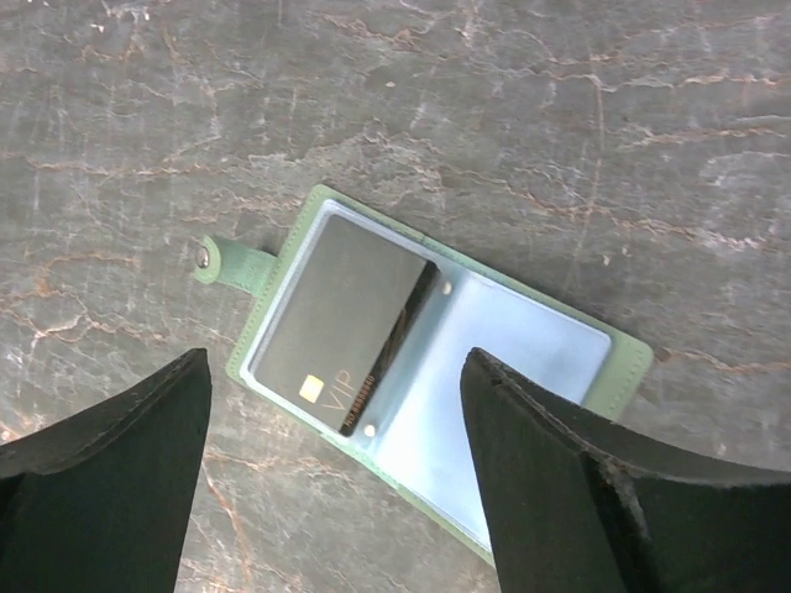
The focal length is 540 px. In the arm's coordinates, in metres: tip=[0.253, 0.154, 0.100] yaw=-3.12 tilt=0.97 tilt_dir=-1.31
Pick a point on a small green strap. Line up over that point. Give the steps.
Small green strap: at (236, 266)
Where the gripper would land: (401, 344)
Error right in the image: about -0.081 m
Error up in the image: about 0.036 m
Image right, in the arm's axes = (cos(yaw), sin(yaw)) = (cos(-3.12), sin(-3.12)) = (-1.000, -0.022)
Image up, in the arm's axes = (-sin(yaw), cos(yaw)) = (0.022, -1.000)
Move = error right * image right + error up * image up = -0.081 * (-1.000, -0.022) + 0.036 * (0.022, -1.000) = (0.082, -0.034) m
Target = tip + move = (0.253, 0.154) + (0.082, -0.034) = (0.335, 0.120) m
Distance to move = sqrt(0.082^2 + (-0.034)^2) = 0.089 m
Lined up to begin with (within 0.02 m)? 0.089 >= 0.02, so no
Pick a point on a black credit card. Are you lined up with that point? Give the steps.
Black credit card: at (363, 287)
Where the gripper would land: (401, 344)
Error right in the image: about -0.016 m
Error up in the image: about 0.024 m
Image right, in the arm's axes = (cos(yaw), sin(yaw)) = (cos(-3.12), sin(-3.12)) = (-1.000, -0.022)
Image up, in the arm's axes = (-sin(yaw), cos(yaw)) = (0.022, -1.000)
Move = error right * image right + error up * image up = -0.016 * (-1.000, -0.022) + 0.024 * (0.022, -1.000) = (0.017, -0.024) m
Target = tip + move = (0.253, 0.154) + (0.017, -0.024) = (0.270, 0.130) m
Distance to move = sqrt(0.017^2 + (-0.024)^2) = 0.029 m
Lined up (within 0.02 m)? 0.029 >= 0.02, so no
